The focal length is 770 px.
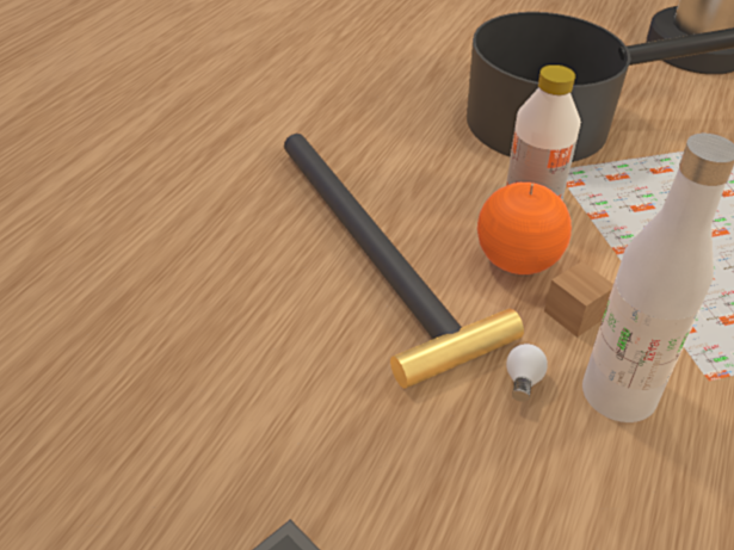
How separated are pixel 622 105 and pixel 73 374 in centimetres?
67.3

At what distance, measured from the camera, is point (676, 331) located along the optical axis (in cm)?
50.3

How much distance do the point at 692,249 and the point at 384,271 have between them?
27.7 centimetres

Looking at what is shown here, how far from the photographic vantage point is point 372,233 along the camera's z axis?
692 millimetres

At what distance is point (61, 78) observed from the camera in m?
0.924

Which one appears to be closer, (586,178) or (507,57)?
(586,178)

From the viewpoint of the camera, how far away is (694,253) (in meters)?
0.466

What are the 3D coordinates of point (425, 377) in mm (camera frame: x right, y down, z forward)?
(45, 79, 590)

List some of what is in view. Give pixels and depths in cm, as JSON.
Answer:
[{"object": "cube", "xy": [578, 298], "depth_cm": 61.5}, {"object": "pot", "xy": [577, 51], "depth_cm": 88.4}, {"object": "bulb", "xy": [525, 370], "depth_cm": 57.7}, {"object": "hammer", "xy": [406, 283], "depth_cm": 64.8}]

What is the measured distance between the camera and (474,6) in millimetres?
1096

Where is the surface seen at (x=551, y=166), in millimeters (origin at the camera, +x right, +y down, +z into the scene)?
(170, -100, 695)

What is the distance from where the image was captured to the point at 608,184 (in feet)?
2.600

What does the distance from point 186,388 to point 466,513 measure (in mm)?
231

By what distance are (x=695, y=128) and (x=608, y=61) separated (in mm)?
134

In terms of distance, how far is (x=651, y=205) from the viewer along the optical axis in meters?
0.767

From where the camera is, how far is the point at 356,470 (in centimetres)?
54.4
